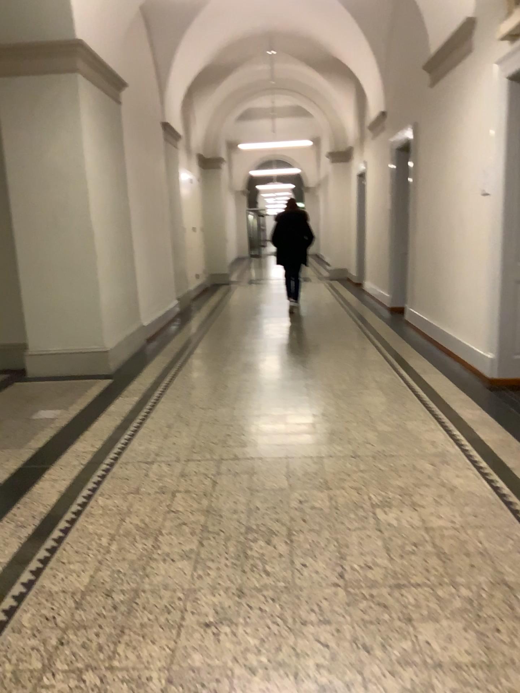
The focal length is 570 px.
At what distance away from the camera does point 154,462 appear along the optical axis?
135 inches

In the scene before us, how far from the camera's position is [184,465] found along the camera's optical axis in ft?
11.0

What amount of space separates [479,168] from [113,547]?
4290mm

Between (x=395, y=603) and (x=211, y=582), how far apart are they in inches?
27.8

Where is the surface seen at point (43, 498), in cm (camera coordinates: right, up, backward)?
(-114, -85, -304)

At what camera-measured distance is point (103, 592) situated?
7.27 feet

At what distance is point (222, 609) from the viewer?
209cm

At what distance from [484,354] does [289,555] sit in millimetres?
3161

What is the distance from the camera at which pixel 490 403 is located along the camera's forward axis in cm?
427

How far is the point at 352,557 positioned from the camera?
2.38m

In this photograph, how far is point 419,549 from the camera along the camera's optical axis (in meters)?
2.42

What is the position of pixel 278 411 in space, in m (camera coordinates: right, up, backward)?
(0.15, -0.54, -4.28)

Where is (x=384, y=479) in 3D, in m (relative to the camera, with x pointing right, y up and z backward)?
(0.68, -0.76, -3.10)

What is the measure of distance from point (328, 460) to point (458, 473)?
0.72m

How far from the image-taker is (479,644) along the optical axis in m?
1.87

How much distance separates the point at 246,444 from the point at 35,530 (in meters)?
1.39

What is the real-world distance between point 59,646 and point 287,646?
30.2 inches

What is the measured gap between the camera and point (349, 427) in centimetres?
391
